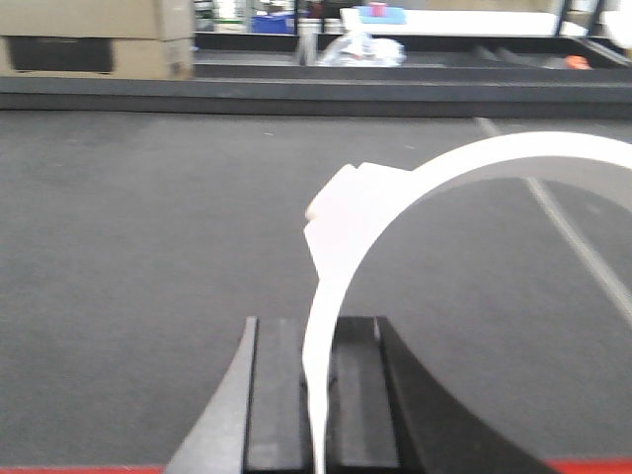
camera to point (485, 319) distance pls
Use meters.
0.565
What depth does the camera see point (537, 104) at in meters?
1.145
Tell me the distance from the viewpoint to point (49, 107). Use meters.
1.133
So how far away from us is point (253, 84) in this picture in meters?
1.156
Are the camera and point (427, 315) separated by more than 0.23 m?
yes
